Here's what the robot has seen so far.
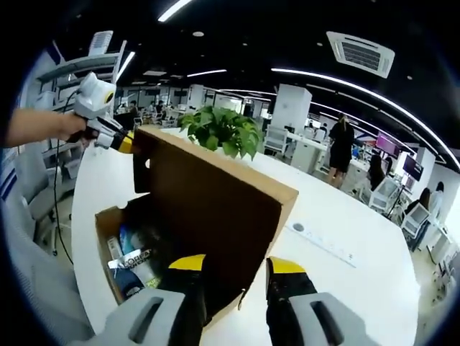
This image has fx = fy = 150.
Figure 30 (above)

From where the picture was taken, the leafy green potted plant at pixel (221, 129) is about 564 mm away.
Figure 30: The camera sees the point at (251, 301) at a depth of 229 mm.
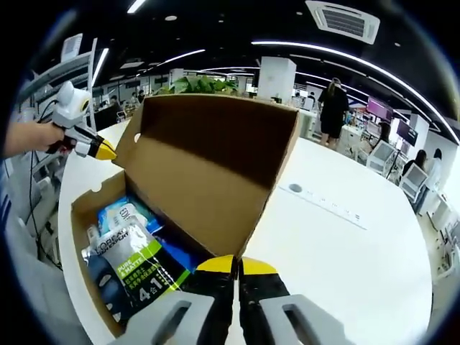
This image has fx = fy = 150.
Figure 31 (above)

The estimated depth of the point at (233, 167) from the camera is 171 mm.
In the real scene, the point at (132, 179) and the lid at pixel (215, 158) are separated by 183 mm, point to point.
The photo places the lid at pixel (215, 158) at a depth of 182 mm.
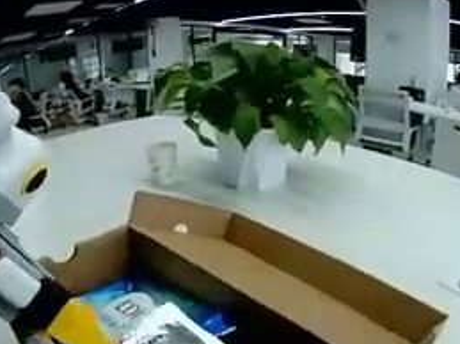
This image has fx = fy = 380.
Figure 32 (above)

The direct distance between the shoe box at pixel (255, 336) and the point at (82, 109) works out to 5940 mm.
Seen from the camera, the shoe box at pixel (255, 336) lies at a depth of 255 mm.
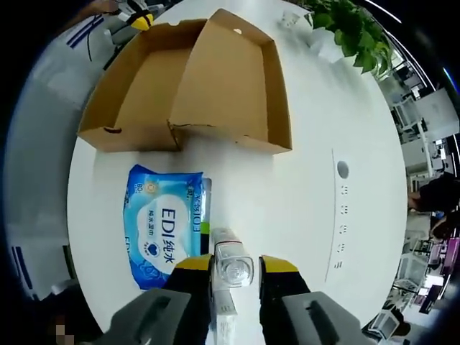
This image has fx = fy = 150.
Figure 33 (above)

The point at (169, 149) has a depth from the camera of 210 mm.
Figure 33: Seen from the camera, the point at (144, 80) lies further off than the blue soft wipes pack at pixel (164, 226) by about 45 mm.
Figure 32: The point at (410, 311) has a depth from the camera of 312 mm.
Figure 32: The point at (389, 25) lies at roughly 4981 mm from the camera.
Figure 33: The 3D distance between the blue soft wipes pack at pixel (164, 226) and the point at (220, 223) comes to 84 mm.
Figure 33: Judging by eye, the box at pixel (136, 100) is 211 mm from the camera.
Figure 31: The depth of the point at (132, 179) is 241 mm.
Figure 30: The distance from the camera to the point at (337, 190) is 811 mm.
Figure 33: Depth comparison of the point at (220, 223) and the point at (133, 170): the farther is the point at (220, 223).
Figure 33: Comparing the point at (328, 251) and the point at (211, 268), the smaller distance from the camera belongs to the point at (211, 268).
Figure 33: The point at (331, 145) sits 274 mm from the camera.
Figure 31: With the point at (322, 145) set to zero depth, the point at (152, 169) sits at -2141 mm.
